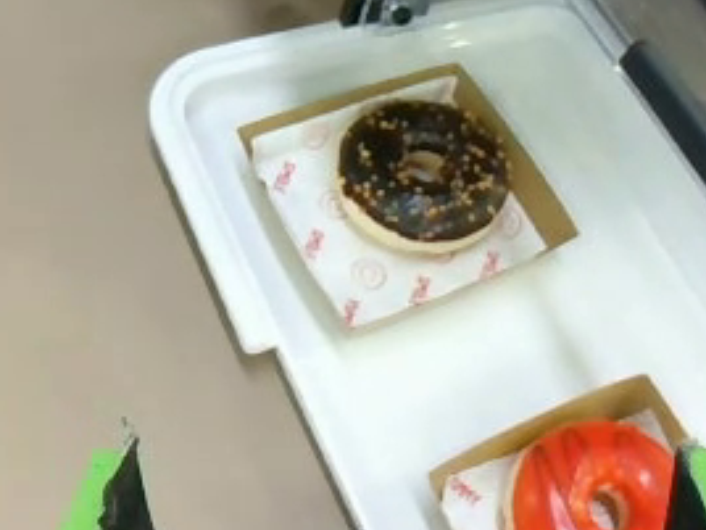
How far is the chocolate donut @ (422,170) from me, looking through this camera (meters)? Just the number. 0.503
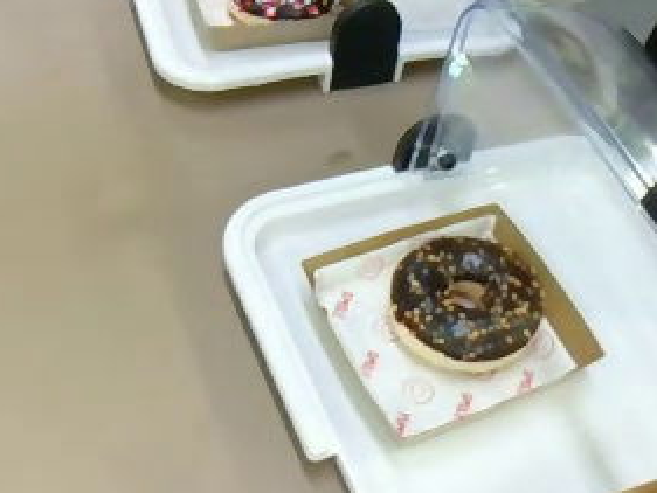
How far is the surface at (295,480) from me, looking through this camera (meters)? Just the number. 0.452
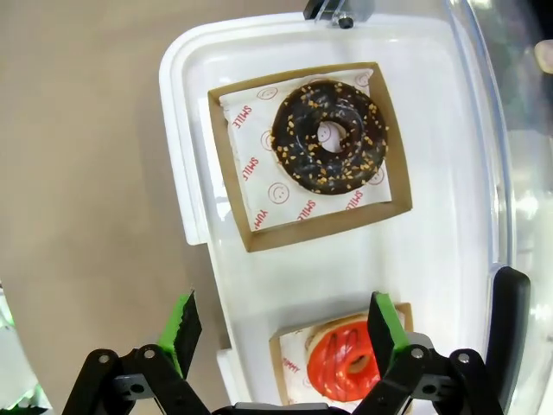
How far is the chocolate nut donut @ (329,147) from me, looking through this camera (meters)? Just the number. 0.246
